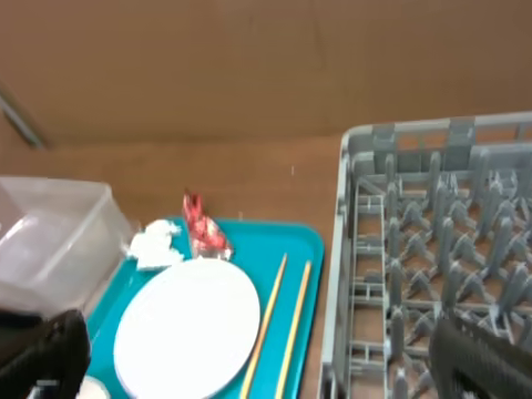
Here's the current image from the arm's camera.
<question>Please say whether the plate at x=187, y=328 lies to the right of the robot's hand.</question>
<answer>No</answer>
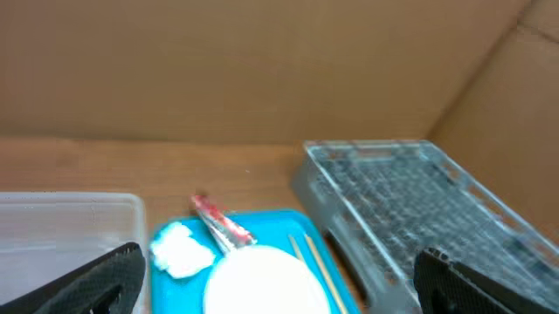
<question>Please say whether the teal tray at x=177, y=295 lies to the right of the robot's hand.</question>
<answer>No</answer>
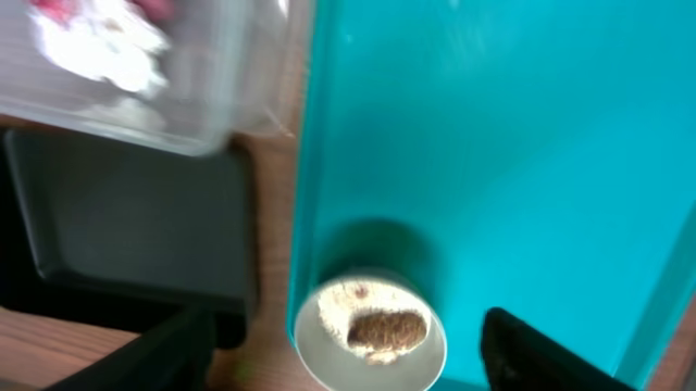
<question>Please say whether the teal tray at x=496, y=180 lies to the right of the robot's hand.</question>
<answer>Yes</answer>
